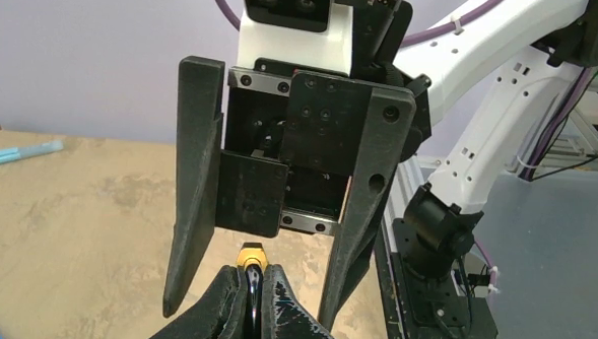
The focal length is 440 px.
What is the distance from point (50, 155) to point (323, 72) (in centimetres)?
71.3

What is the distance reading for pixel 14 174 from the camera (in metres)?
0.72

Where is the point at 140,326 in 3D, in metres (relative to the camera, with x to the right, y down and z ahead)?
(-0.200, 0.197, 0.527)

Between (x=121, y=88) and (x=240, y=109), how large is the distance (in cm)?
63.7

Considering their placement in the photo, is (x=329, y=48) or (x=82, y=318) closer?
(x=329, y=48)

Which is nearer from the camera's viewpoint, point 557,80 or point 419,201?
point 557,80

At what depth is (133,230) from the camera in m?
0.65

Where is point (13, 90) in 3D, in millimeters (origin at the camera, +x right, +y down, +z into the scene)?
(-535, -147, 799)

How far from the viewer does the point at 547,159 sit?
92.3 centimetres

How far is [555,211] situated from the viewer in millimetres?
790

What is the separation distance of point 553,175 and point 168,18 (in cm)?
77.9

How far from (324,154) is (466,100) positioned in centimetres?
66.1

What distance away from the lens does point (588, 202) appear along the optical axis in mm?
822

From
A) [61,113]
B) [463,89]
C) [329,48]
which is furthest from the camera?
[61,113]

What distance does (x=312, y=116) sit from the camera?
22.4 centimetres

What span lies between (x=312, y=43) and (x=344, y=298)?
128 mm

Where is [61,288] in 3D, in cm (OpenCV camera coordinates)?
(-31.8, 15.9, 55.6)

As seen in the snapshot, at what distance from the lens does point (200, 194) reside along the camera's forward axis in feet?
0.67

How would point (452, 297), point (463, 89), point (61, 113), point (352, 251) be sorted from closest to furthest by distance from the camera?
point (352, 251) < point (463, 89) < point (452, 297) < point (61, 113)

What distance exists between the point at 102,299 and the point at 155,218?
0.531ft

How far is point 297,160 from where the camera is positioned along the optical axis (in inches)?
9.23

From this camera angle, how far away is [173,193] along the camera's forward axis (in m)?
0.73
